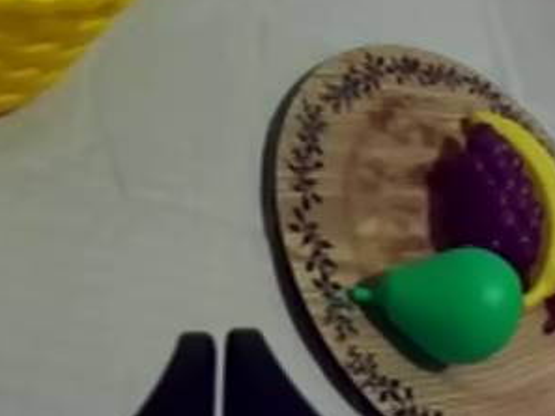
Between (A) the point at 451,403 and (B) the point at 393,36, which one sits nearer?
(A) the point at 451,403

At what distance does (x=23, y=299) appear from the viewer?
1.060ft

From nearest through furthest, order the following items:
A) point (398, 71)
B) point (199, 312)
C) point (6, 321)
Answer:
1. point (6, 321)
2. point (199, 312)
3. point (398, 71)

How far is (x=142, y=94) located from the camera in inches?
16.24

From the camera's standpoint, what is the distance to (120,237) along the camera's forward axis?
36.2 centimetres

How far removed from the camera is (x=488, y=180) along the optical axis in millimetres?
461

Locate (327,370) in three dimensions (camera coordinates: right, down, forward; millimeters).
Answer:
(28, 86, 379)

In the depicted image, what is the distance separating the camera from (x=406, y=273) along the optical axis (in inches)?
15.81

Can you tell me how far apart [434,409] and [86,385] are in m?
0.193

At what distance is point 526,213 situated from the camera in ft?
1.503

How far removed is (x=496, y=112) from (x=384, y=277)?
0.215 meters

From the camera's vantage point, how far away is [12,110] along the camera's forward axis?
36.8 centimetres

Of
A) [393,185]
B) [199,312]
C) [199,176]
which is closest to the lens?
[199,312]

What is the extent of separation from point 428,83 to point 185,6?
189mm

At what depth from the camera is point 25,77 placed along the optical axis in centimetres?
31.9

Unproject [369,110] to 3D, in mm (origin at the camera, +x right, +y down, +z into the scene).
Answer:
(62, -65, 481)

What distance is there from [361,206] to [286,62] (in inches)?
4.40

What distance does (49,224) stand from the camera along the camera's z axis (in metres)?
0.348

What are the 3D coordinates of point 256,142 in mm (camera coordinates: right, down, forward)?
(-12, -39, 432)

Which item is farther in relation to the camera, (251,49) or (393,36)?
(393,36)

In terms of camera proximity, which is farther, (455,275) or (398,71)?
(398,71)

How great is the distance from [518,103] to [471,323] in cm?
26.7

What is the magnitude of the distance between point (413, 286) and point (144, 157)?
0.541 feet
